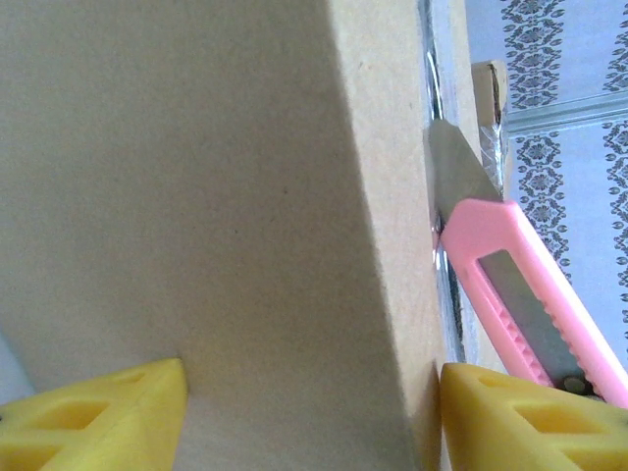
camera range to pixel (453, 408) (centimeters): 8.3
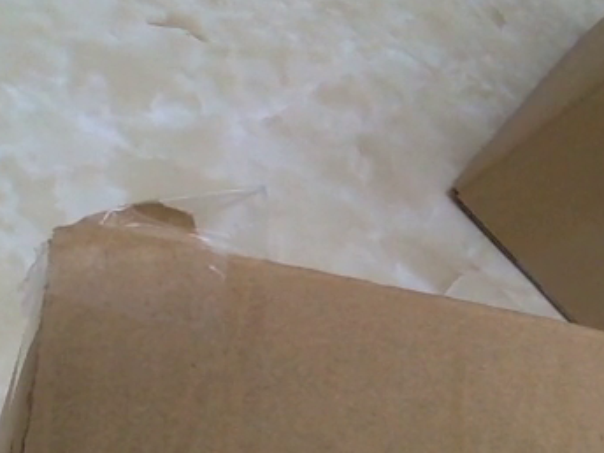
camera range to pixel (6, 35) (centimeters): 26.1
